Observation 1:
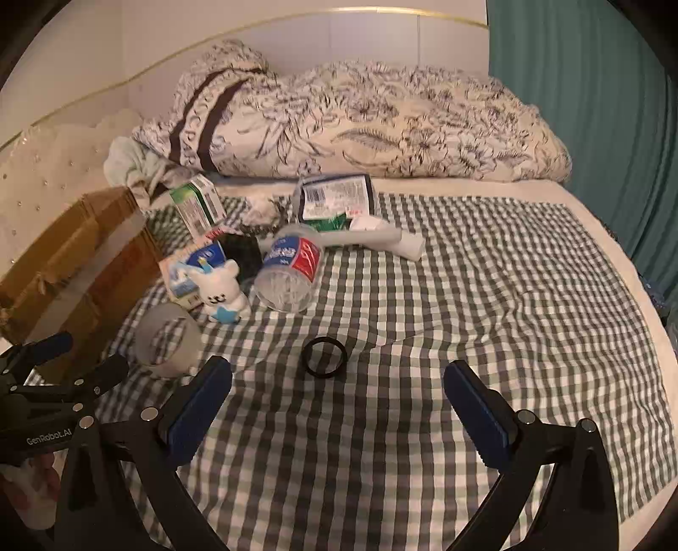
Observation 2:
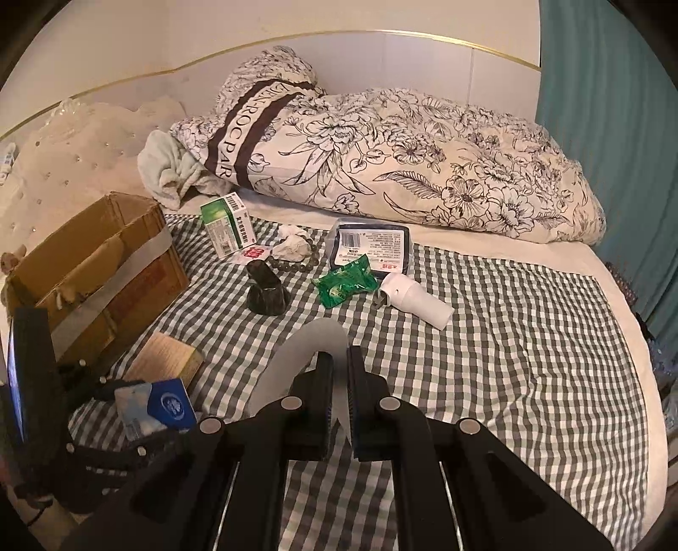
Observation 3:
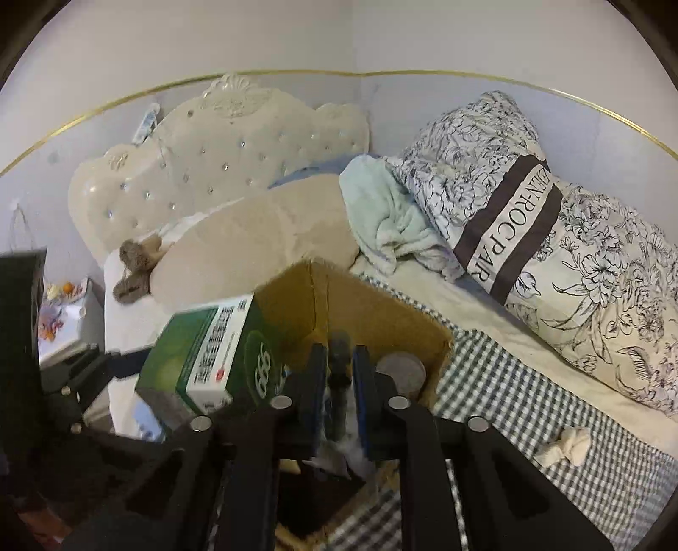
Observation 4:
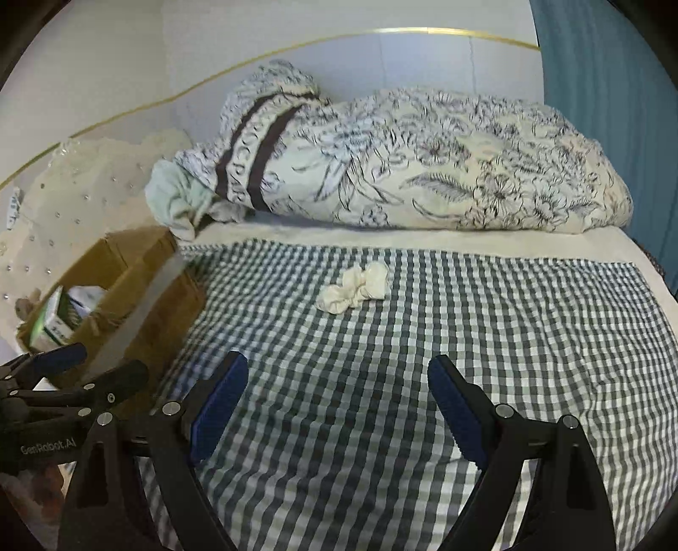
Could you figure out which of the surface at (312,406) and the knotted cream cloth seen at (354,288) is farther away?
knotted cream cloth seen at (354,288)
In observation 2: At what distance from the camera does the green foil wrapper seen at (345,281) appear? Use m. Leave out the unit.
0.345
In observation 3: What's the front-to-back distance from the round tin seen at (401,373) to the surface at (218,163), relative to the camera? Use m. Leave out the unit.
0.666
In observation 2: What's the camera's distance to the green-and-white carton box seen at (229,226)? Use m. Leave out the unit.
0.405
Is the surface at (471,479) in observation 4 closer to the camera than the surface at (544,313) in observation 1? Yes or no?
Yes.
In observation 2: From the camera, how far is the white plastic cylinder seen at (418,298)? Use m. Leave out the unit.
0.314
